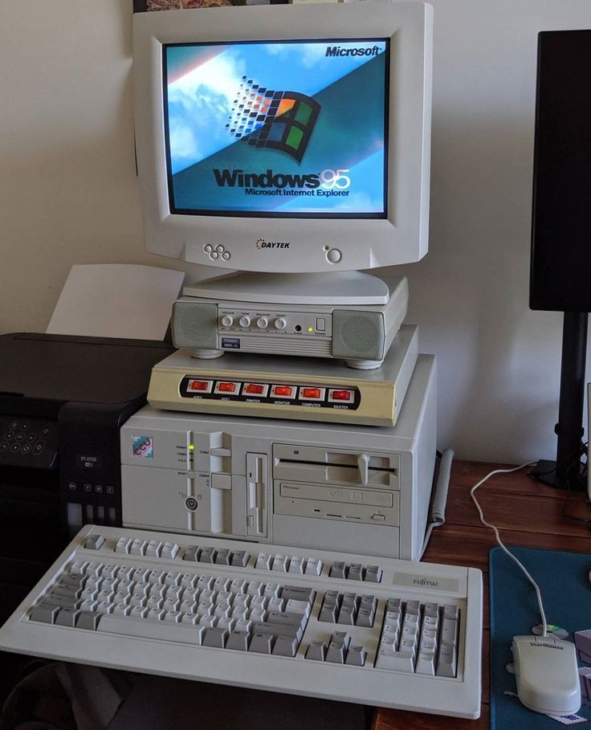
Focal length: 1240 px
(1) length the desktop computer case located at (x=287, y=478) please
(Unit: feet) Number only.
Solution: 1.3
(2) How wide is the white computer mouse located at (x=547, y=674) where the fingers would close on it? (Unit: feet) Number only.
Solution: 0.2
(3) Quick one: depth of the white computer mouse located at (x=547, y=674)? (Unit: feet) Number only.
Solution: 4.3
